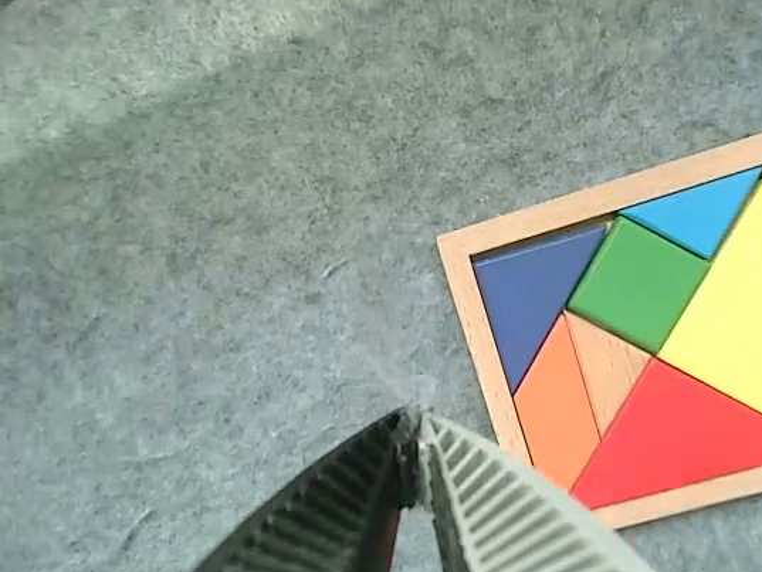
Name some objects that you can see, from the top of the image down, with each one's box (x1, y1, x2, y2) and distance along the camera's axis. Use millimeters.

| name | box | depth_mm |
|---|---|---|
| dark blue triangle block | [620, 167, 762, 258] | 213 |
| green square block | [568, 217, 708, 353] | 217 |
| dark blue triangle block | [474, 224, 606, 393] | 224 |
| orange parallelogram block | [514, 314, 599, 490] | 228 |

